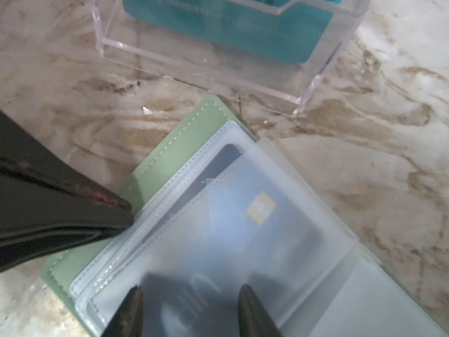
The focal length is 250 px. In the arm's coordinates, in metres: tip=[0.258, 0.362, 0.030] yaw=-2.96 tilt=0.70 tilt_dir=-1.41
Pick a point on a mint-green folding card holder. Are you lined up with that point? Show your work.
Mint-green folding card holder: pixel (168, 146)
Where the gripper would land if it went straight down: (189, 298)
Offset right in the picture ≈ -0.010 m
Offset up in the picture ≈ 0.058 m
Picture right, in the arm's axes = (cos(yaw), sin(yaw)) = (cos(-2.96), sin(-2.96)) = (-0.984, -0.181)
Picture up, in the arm's axes = (-sin(yaw), cos(yaw)) = (0.181, -0.984)
Move = offset right · picture right + offset up · picture up = -0.010 · (-0.984, -0.181) + 0.058 · (0.181, -0.984) = (0.020, -0.055) m
Target = tip + move = (0.258, 0.362) + (0.020, -0.055) = (0.278, 0.307) m
Length of the move = √(0.020² + (-0.055)²) = 0.059 m
Lined up (within 0.02 m)? 0.059 ≥ 0.02, so no
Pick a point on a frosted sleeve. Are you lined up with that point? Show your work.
Frosted sleeve: pixel (293, 249)
Where the gripper would land if it went straight down: (189, 298)
Offset right in the picture ≈ 0.041 m
Offset up in the picture ≈ 0.016 m
Picture right, in the arm's axes = (cos(yaw), sin(yaw)) = (cos(-2.96), sin(-2.96)) = (-0.984, -0.181)
Picture up, in the arm's axes = (-sin(yaw), cos(yaw)) = (0.181, -0.984)
Move = offset right · picture right + offset up · picture up = 0.041 · (-0.984, -0.181) + 0.016 · (0.181, -0.984) = (-0.037, -0.023) m
Target = tip + move = (0.258, 0.362) + (-0.037, -0.023) = (0.221, 0.339) m
Length of the move = √((-0.037)² + (-0.023)²) = 0.044 m
Lined up (within 0.02 m)? 0.044 ≥ 0.02, so no
